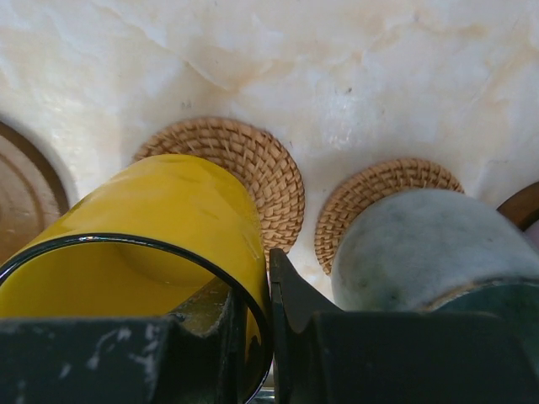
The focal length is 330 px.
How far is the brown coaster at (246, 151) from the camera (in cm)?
18.7
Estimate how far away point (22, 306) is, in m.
0.110
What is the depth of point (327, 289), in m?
0.231
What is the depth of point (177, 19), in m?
0.156
